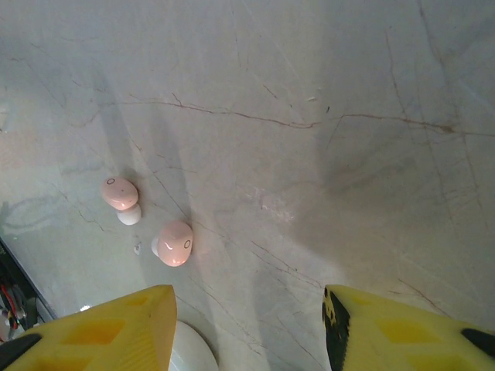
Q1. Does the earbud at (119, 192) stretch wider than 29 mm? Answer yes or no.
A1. No.

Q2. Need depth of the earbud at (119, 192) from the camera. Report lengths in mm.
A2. 155 mm.

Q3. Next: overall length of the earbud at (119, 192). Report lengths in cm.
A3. 3 cm.

